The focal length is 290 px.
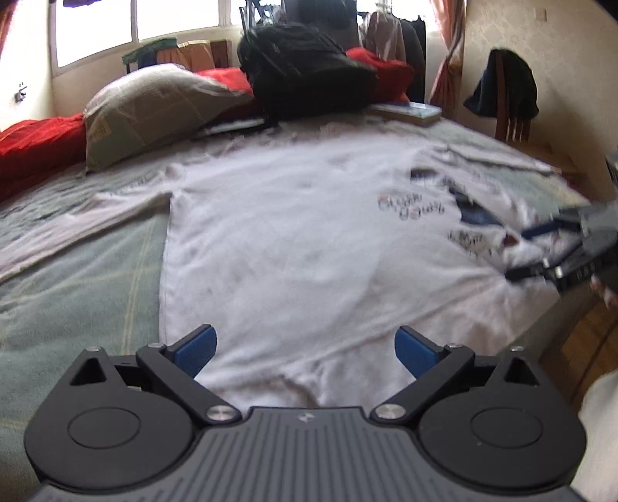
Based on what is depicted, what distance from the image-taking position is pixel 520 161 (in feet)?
1.678

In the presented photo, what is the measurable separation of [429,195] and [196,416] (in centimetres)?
33.8

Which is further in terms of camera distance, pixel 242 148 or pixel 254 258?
pixel 242 148

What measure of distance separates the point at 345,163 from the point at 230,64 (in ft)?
5.809

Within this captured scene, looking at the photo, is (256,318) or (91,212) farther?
(91,212)

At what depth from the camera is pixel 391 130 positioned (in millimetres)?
577

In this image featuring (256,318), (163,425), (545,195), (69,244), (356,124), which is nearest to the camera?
(163,425)

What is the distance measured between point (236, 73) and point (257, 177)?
78.6 cm

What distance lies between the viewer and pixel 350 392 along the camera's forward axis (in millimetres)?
147

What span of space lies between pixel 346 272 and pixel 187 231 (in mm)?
163

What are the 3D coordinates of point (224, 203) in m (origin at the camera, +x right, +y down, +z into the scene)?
(-0.093, -0.064, 0.315)

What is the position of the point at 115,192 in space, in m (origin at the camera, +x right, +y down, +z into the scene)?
(-0.309, -0.109, 0.383)

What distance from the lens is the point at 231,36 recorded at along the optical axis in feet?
5.984

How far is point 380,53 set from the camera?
1638 mm

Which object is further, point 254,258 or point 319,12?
point 319,12

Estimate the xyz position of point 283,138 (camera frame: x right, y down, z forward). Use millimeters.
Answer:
(-46, -239, 532)

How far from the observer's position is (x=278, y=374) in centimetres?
15.5

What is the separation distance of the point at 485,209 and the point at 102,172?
2.346 ft

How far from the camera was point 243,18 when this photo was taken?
1563mm

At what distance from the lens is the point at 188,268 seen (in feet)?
0.738

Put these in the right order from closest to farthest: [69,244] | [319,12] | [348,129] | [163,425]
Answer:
[163,425] → [69,244] → [348,129] → [319,12]

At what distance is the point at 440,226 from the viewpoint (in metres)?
0.273

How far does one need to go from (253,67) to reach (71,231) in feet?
2.035
